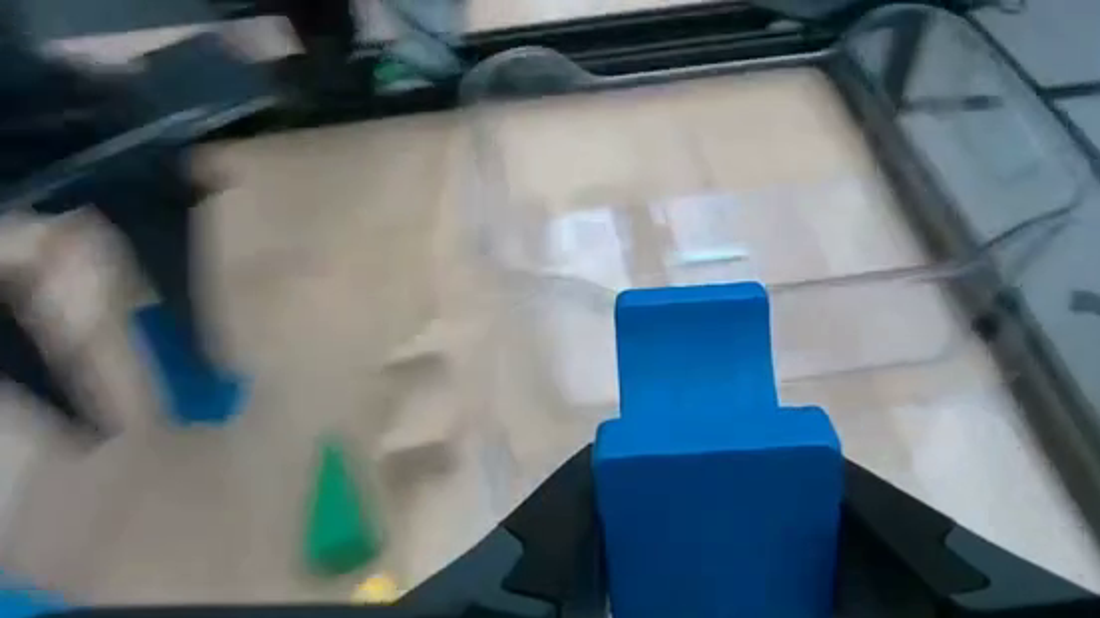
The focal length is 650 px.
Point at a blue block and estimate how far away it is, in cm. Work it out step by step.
Location: (714, 461)
Opposite edges: (594, 464), (840, 451)
Apparent span = √((840 - 594)² + (464 - 451)²) = 246 px
Actual span ≈ 3.0 cm
Depth = focal length × actual span / apparent span = 650 × 3.0 / 246 = 7.9 cm
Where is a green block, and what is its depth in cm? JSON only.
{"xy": [343, 545], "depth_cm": 26.5}
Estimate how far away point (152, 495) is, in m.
0.31
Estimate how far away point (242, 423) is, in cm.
32.9
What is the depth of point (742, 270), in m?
0.38
